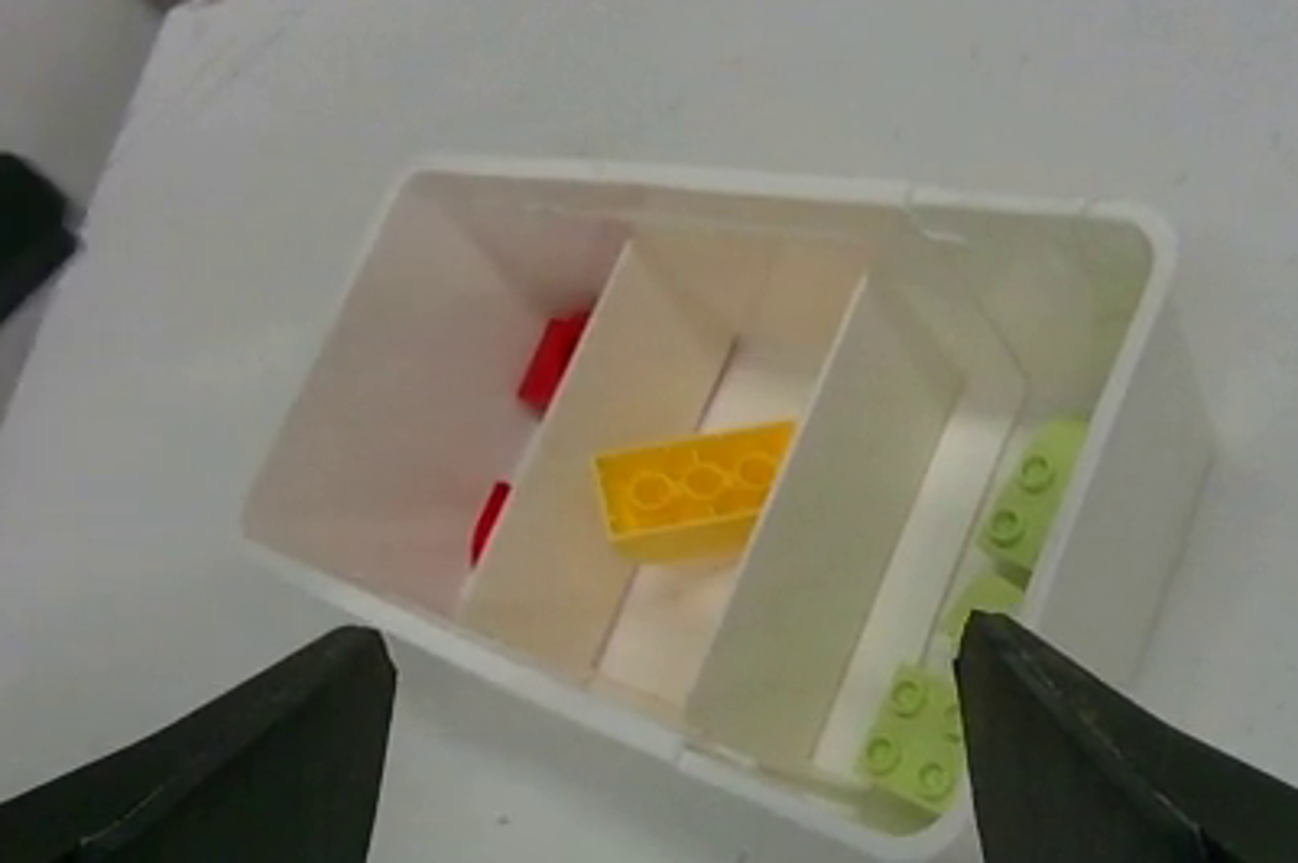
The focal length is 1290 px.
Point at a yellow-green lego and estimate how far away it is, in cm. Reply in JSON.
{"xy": [1017, 523], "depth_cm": 32.8}
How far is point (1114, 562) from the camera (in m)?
0.276
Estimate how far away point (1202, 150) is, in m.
0.367
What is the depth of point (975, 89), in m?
0.424
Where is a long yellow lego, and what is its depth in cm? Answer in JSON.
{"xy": [686, 498], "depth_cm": 38.2}
